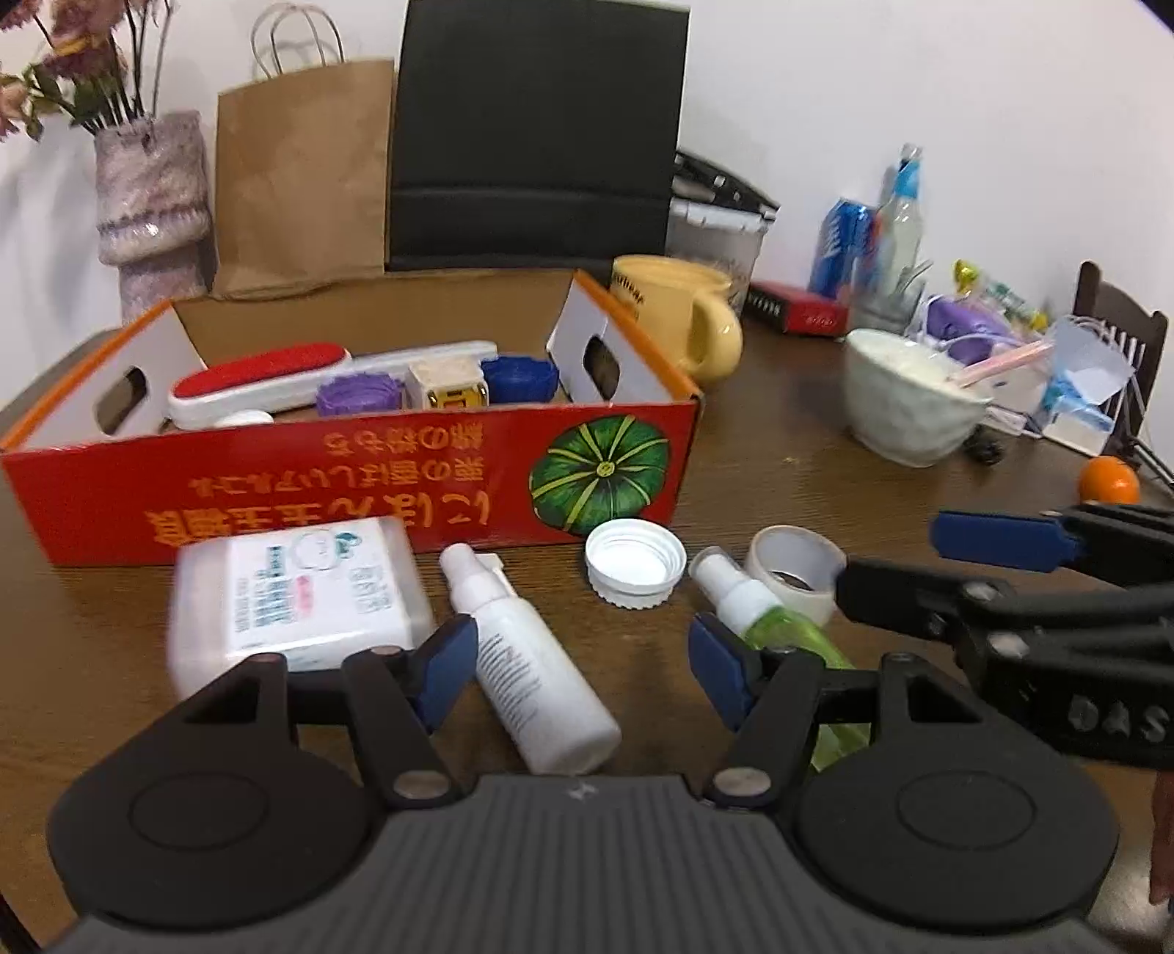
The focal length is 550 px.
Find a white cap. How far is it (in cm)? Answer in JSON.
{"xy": [633, 562], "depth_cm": 21.7}
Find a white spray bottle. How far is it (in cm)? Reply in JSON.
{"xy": [529, 668], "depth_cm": 15.9}
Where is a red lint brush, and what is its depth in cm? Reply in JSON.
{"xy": [257, 375], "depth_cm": 29.5}
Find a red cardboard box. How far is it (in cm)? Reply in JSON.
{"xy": [353, 485], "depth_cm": 19.7}
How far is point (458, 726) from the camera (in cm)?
16.4
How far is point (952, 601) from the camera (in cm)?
10.7
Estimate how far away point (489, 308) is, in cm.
39.0
